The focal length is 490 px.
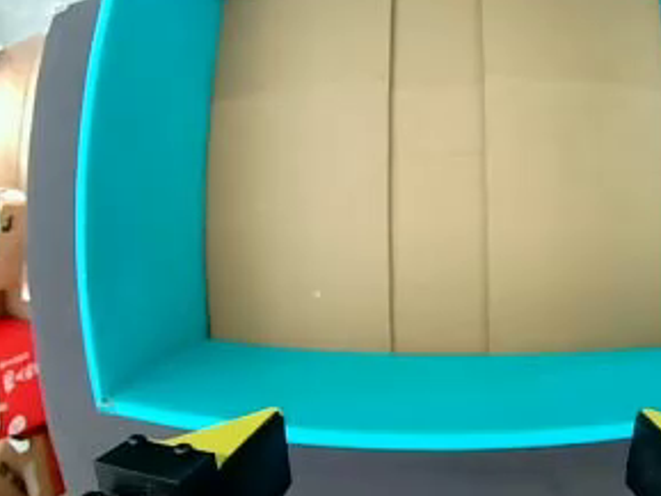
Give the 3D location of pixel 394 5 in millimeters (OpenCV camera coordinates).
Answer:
(39, -180, 328)

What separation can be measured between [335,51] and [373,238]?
14.1 centimetres

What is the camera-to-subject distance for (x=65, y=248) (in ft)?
1.381

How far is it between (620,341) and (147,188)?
0.339 metres

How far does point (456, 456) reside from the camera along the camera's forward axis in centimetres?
33.1

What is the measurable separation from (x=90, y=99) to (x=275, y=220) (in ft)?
0.533

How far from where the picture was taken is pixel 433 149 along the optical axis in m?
0.323

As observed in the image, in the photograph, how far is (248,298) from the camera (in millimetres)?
363

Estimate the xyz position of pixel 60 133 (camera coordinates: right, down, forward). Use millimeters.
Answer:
(-278, -107, 422)

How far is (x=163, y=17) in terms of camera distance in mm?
292

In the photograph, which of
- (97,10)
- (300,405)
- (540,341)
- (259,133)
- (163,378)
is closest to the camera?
(300,405)

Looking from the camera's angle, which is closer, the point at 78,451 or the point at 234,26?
the point at 234,26

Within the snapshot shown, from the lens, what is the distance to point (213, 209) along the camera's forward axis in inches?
14.50

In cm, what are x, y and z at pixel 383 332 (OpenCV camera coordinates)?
(3.6, 5.9, 33.6)

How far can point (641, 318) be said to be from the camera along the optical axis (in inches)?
11.35

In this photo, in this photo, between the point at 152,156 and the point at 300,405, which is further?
the point at 152,156

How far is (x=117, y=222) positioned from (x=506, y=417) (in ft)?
0.774

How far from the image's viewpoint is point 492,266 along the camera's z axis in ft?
1.034

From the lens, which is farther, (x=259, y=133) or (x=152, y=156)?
(x=259, y=133)

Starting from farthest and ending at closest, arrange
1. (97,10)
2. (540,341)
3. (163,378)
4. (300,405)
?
(97,10), (540,341), (163,378), (300,405)

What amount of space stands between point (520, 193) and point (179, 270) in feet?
0.802

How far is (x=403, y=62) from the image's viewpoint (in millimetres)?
327

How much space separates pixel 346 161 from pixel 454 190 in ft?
0.257
